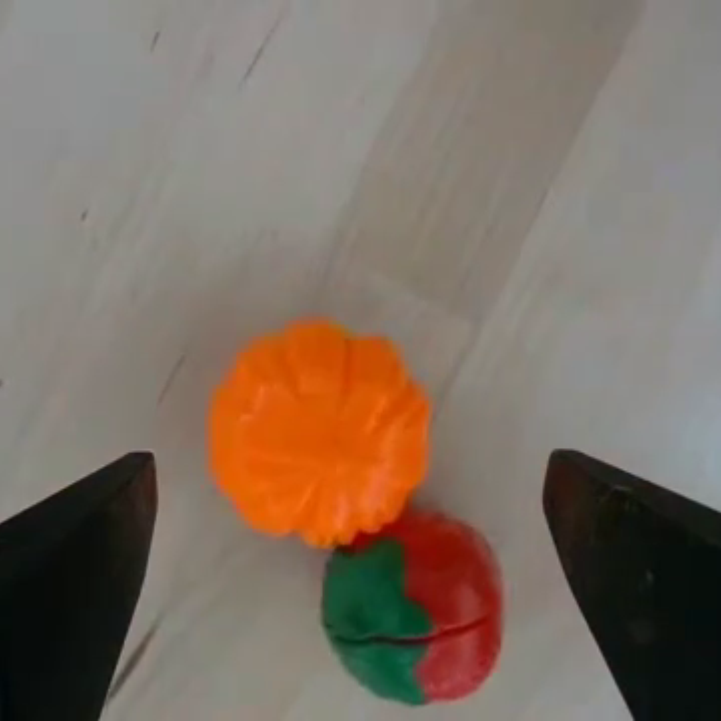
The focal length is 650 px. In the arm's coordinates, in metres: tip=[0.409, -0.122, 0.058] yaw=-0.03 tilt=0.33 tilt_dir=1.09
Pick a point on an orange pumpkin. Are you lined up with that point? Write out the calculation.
Orange pumpkin: at (319, 429)
Spot straight below the gripper: (310, 456)
Offset right in the picture ≈ 0.002 m
Offset up in the picture ≈ 0.005 m
Picture right, in the arm's axes = (cos(yaw), sin(yaw)) = (cos(-0.03), sin(-0.03)) = (1.000, -0.030)
Picture up, in the arm's axes = (-sin(yaw), cos(yaw)) = (0.030, 1.000)
Move = offset right × picture right + offset up × picture up = 0.002 × (1.000, -0.030) + 0.005 × (0.030, 1.000) = (0.002, 0.005) m
Goal = tip + move = (0.409, -0.122) + (0.002, 0.005) = (0.411, -0.117) m
Distance to move = √(0.002² + 0.005²) = 0.005 m
Lined up (within 0.02 m)? 0.005 < 0.02, so yes
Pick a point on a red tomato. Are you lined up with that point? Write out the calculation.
Red tomato: at (409, 605)
Spot straight below the gripper: (310, 456)
Offset right in the picture ≈ 0.019 m
Offset up in the picture ≈ -0.030 m
Picture right, in the arm's axes = (cos(yaw), sin(yaw)) = (cos(-0.03), sin(-0.03)) = (1.000, -0.030)
Picture up, in the arm's axes = (-sin(yaw), cos(yaw)) = (0.030, 1.000)
Move = offset right × picture right + offset up × picture up = 0.019 × (1.000, -0.030) + (-0.030) × (0.030, 1.000) = (0.018, -0.031) m
Goal = tip + move = (0.409, -0.122) + (0.018, -0.031) = (0.427, -0.153) m
Distance to move = √(0.018² + (-0.031)²) = 0.036 m
Lined up (within 0.02 m)? 0.036 ≥ 0.02, so no
